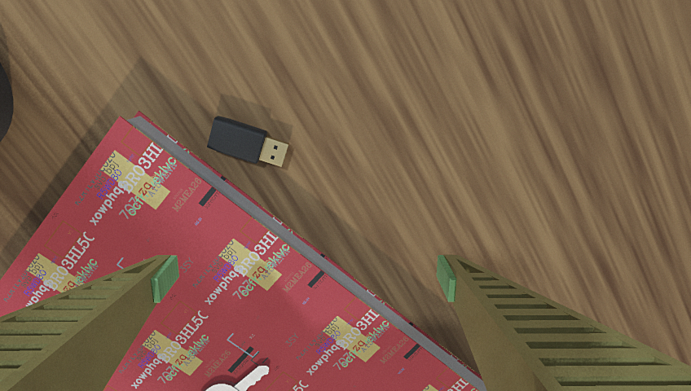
Query: how much sideways and how much vertical for the gripper to target the key
Reply in plain English.
Result: It needs 4.2 cm to the left and 9.8 cm down.
Query: What is the depth value of the key? Reply in plain English.
Result: The camera is 24.1 cm from the key.
Query: Where is the book vertically relative to where my hand is pointing, in the wrist camera image? Reply in plain English.
Result: Approximately 4.0 cm down.
Query: From the camera, how far is the plug? Reply in plain English.
Result: It's roughly 21.7 cm from the lens.
